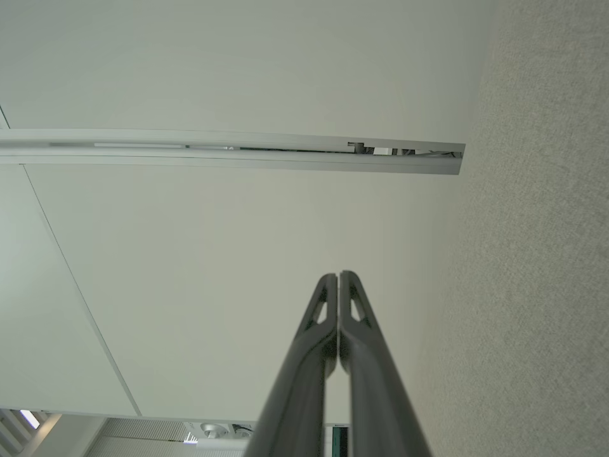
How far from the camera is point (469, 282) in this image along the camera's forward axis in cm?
30.8

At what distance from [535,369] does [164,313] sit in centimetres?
90.0

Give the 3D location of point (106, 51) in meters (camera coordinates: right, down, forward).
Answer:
(-0.372, -0.333, 0.646)

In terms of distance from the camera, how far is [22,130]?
0.722 m

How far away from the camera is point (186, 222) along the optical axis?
771 mm

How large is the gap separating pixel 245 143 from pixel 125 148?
25.4 cm

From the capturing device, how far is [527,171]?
0.221 meters

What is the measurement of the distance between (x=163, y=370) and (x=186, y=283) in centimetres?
36.3

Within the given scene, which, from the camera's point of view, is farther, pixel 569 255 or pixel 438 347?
pixel 438 347

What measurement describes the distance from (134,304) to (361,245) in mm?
638

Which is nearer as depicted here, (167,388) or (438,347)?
(438,347)

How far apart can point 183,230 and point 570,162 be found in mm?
754

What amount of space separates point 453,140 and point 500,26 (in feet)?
1.211

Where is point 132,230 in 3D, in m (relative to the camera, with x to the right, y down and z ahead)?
(-0.408, 0.007, 0.792)

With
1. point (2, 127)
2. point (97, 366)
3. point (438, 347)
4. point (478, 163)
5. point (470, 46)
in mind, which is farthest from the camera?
point (97, 366)

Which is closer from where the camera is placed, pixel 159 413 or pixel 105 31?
pixel 105 31

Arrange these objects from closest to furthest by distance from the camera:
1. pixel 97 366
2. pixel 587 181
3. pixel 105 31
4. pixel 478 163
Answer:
pixel 587 181 < pixel 478 163 < pixel 105 31 < pixel 97 366

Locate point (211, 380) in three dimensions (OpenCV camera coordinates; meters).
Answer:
(-0.295, 0.483, 0.991)

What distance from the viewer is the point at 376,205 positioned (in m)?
0.715

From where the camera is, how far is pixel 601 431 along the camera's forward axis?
13.3cm

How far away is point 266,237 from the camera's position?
774 mm

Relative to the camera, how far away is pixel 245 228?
76.8 cm

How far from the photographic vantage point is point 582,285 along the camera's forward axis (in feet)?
0.511
